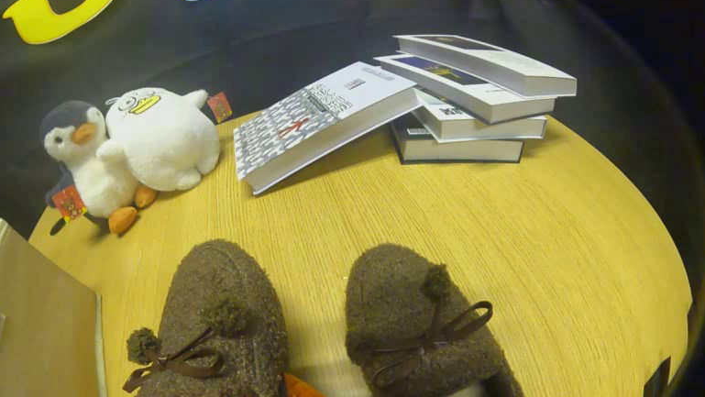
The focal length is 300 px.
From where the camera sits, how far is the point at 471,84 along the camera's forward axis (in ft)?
1.051

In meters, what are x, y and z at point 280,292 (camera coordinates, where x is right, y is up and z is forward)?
(-0.063, -0.096, 0.244)

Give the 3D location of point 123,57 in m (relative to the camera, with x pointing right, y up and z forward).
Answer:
(-0.429, 0.387, 0.413)

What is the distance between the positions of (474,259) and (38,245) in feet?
2.599

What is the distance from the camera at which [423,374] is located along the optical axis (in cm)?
11.3

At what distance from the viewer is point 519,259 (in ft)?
0.796

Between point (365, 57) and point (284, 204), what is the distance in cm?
53.8

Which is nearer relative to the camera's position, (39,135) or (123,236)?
(39,135)

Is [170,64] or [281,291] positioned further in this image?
[170,64]

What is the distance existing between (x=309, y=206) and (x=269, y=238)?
0.204ft

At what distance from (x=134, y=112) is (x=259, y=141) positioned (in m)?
0.188

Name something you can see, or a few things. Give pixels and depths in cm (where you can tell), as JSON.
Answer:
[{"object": "table", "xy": [556, 241]}, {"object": "penguin", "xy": [89, 168], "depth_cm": 28.4}, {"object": "beige fabric storage box", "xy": [30, 369]}, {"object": "white duck", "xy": [163, 140], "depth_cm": 33.1}]

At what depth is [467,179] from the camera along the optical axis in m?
0.336

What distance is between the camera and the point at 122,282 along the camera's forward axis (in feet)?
0.879

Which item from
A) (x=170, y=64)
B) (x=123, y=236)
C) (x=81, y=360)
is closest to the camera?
(x=81, y=360)

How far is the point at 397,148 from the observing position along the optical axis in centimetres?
38.3

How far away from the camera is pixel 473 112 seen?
0.310 metres

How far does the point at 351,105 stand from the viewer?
0.344 meters
